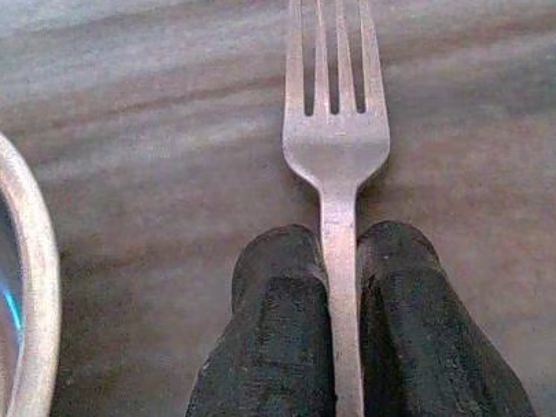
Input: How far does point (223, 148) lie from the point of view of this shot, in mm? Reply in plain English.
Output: Seen from the camera, point (223, 148) lies at a depth of 119 millimetres.
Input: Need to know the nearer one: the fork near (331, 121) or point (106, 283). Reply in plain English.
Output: In this photo, of the fork near (331, 121) and point (106, 283), the one closer to the camera is point (106, 283).
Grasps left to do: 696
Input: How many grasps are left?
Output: There are 696 grasps left to do.
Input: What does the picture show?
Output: The picture shows a metal fork with its handle between two black gripper fingers, over a grey-brown surface.
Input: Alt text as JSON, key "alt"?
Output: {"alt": "A silver fork between two black gripper fingers above a streaky grey-brown surface, with part of a round rimmed object at the left"}
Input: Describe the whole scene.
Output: A silver fork with four tines lies between two black gripper fingers, pointing away from the camera. The surface beneath is grey-brown with a streaky, wood-like pattern. At the left edge, part of a round object with a pale metallic rim is visible.
